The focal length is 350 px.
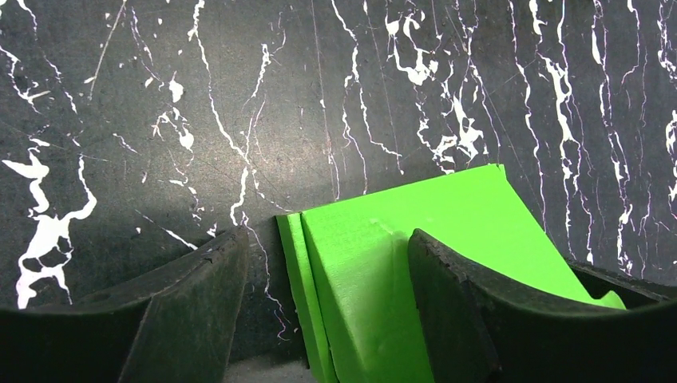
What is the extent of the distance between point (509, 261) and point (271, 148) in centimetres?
12.6

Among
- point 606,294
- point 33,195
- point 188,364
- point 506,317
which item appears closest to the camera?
point 506,317

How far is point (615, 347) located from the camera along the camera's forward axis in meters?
0.045

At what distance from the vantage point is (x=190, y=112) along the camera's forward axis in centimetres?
15.3

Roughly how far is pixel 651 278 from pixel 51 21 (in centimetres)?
43.9

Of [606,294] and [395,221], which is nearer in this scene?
[395,221]

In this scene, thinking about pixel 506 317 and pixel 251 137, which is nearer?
pixel 506 317

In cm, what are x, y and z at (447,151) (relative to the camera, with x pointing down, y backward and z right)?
(-2.7, -21.0, 7.0)

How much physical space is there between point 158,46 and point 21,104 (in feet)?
0.182

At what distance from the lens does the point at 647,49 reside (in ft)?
1.003

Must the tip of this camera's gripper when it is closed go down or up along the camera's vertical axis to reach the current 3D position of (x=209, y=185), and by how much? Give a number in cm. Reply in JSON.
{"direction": "up", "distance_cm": 2.2}

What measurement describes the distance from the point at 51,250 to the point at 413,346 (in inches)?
5.68

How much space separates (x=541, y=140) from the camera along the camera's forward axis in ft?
0.804

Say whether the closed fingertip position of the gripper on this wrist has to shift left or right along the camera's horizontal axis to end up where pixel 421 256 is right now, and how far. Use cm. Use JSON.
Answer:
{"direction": "right", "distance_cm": 3.5}

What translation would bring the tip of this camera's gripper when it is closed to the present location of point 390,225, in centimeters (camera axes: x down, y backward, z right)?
(-0.4, -0.9, 2.9)

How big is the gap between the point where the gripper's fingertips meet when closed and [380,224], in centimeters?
2.6

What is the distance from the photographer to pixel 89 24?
0.139 m

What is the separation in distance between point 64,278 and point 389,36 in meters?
0.195

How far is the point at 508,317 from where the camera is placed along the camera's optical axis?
0.215 ft

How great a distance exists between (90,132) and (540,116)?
27.1 centimetres

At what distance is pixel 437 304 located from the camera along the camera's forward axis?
0.355ft

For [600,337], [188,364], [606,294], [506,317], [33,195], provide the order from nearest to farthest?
[600,337] < [506,317] < [188,364] < [33,195] < [606,294]

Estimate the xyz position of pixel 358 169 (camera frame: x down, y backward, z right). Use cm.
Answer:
(-1.3, -18.5, 1.4)

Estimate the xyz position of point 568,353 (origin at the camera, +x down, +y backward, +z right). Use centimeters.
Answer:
(2.4, -5.2, 3.6)

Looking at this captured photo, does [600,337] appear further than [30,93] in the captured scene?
No

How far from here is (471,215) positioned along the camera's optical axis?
0.172 meters

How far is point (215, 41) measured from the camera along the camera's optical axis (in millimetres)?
158
